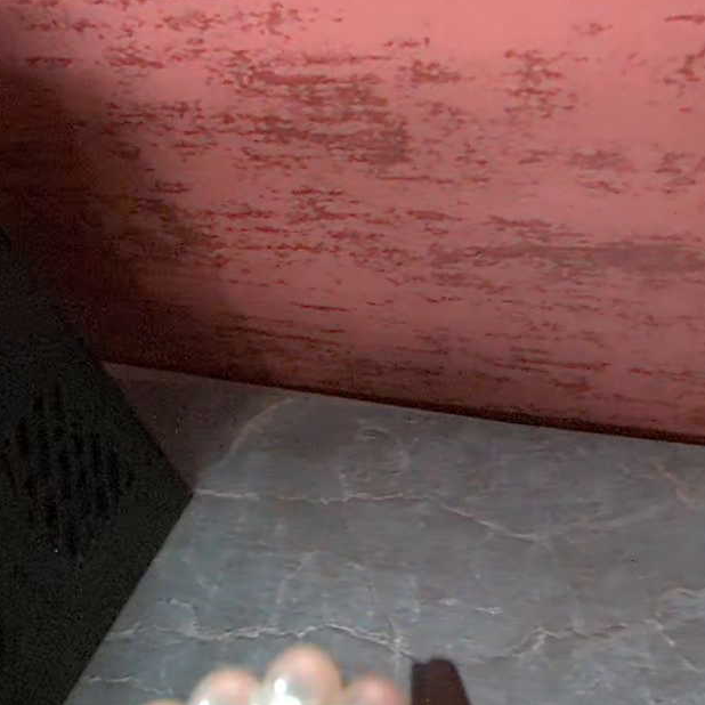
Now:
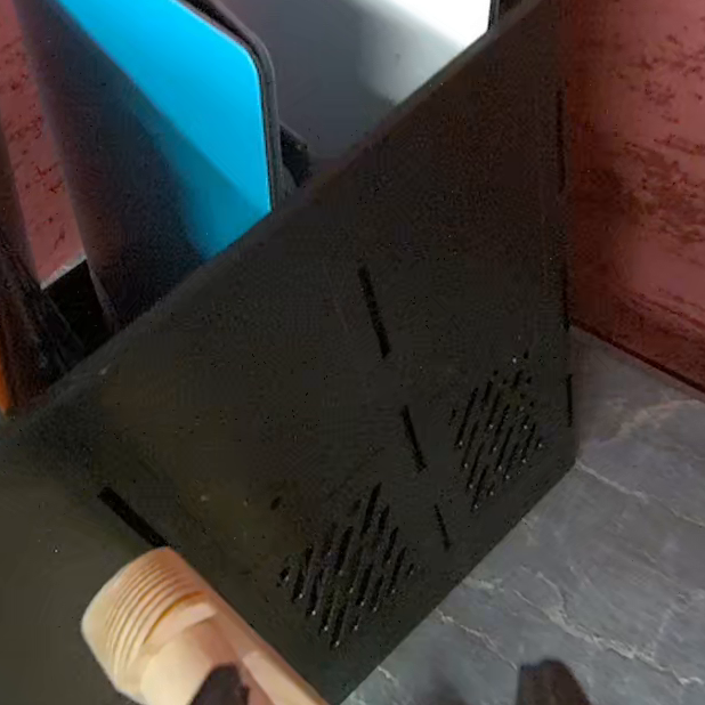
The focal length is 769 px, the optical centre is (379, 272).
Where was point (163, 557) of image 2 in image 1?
out of view
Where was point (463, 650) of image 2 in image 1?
[111, 702]
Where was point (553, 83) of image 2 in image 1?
out of view
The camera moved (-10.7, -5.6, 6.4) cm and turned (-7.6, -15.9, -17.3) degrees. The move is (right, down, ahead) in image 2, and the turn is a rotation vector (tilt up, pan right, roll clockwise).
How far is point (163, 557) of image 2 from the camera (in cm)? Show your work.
In image 1: out of view, so can't triangulate
Depth by eye ≈ 15.8 cm
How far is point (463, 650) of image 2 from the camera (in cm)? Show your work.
In image 1: (111, 702)
Lens distortion: small, but non-square pixels can throw off triangulation
Depth by eye ≈ 37.1 cm
